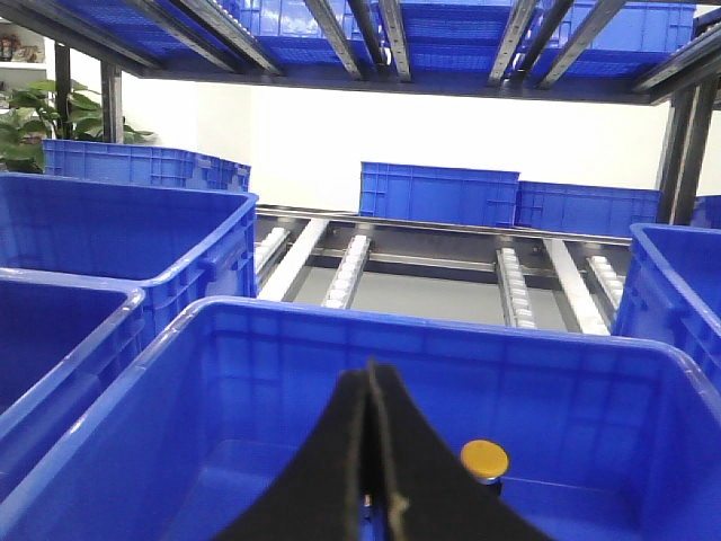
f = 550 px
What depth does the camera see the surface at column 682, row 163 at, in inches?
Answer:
Close to 70.2 in.
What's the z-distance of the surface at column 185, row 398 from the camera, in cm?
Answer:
Looks like 48.4 cm.
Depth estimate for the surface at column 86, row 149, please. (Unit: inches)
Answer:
The depth is 64.7 in.
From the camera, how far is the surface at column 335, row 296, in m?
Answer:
The camera is 0.892 m from the surface at column 335, row 296.
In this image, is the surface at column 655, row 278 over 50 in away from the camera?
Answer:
no
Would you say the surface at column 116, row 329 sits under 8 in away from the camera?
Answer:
no
